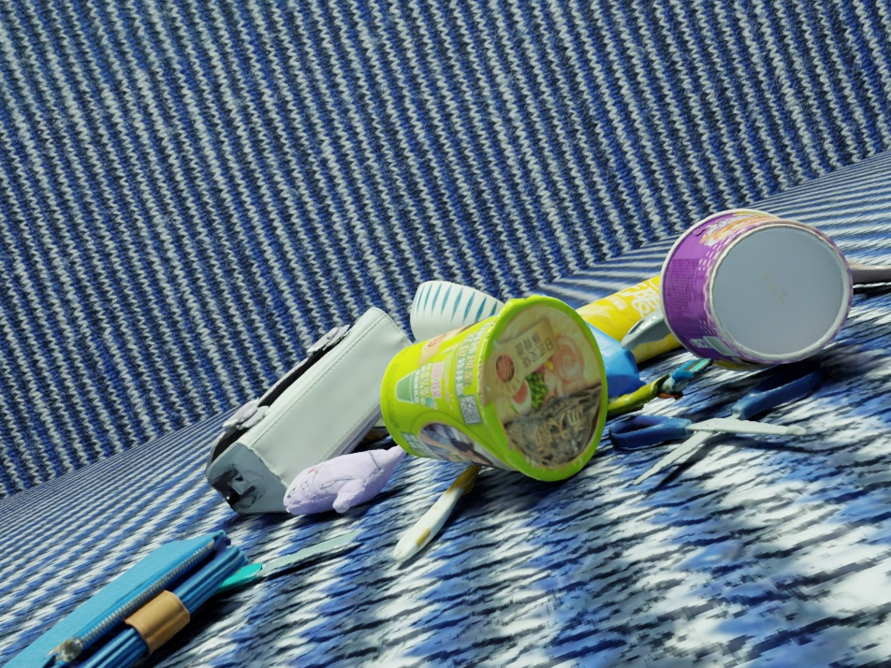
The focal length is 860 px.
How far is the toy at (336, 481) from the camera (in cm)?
67.4
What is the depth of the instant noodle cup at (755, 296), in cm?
54.1
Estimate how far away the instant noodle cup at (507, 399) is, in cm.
55.6
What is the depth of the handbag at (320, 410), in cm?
81.9
